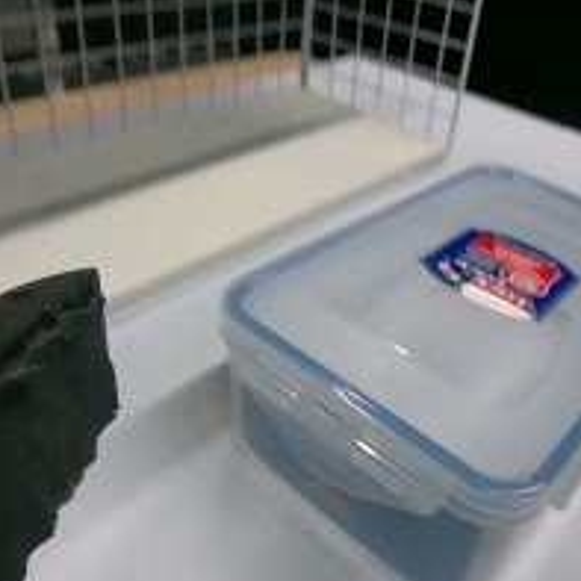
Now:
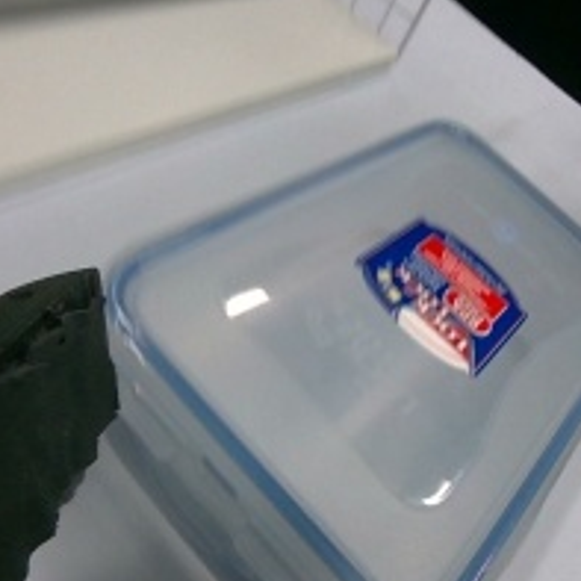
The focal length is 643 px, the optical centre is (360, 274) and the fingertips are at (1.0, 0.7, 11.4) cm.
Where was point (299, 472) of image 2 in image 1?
[393, 395]
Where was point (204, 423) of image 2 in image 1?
[314, 373]
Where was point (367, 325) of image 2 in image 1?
[434, 298]
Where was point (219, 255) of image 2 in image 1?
[310, 271]
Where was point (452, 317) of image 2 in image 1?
[509, 285]
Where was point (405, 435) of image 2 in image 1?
[481, 365]
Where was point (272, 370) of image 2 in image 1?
[362, 335]
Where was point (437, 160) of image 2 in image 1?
[481, 190]
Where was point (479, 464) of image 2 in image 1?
[554, 379]
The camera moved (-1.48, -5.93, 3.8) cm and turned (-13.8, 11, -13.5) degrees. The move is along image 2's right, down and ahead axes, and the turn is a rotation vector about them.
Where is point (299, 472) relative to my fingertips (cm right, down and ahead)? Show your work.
In image 1: (393, 395)
Lens distortion: small
Without the rotation = (393, 395) rotated by (13.8, -11, 13.5) degrees = (259, 230)
Parallax in y = 230 - 472 = -242 px
Pixels from centre = 230 - 274 = -44 px
Depth = (focal length * move down - pixels from centre * move ahead) / parallax = (643 * (-5.93) - (-44) * 3.8) / (-242) = (-3812.99 - (-167.2)) / (-242) = -3645.79 / (-242) = 15.1 cm
Right of the camera = (x - centre x) * depth / focal length = (299 - 360) * 15.1 / 643 = -1.4 cm
Down from the camera = (y - centre y) * depth / focal length = (472 - 274) * 15.1 / 643 = 4.6 cm
From the fingertips = (right, down, depth) - fingertips = (-1.4, 4.6, 15.1) - (1.0, 0.7, 11.4) = (-2.4, 3.9, 3.7) cm
Between the fingers? no
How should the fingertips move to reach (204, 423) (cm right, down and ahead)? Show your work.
In image 1: (314, 373)
Lens distortion: small
Without the rotation = (314, 373) rotated by (13.8, -11, 13.5) degrees = (184, 190)
Parallax in y = 190 - 423 = -233 px
Pixels from centre = 190 - 274 = -84 px
Depth = (focal length * move down - pixels from centre * move ahead) / parallax = (643 * (-5.93) - (-84) * 3.8) / (-233) = (-3812.99 - (-319.2)) / (-233) = -3493.79 / (-233) = 15.0 cm
Right of the camera = (x - centre x) * depth / focal length = (204 - 360) * 15.0 / 643 = -3.6 cm
Down from the camera = (y - centre y) * depth / focal length = (423 - 274) * 15.0 / 643 = 3.5 cm
From the fingertips = (right, down, depth) - fingertips = (-3.6, 3.5, 15.0) - (1.0, 0.7, 11.4) = (-4.6, 2.8, 3.6) cm
Between the fingers? no
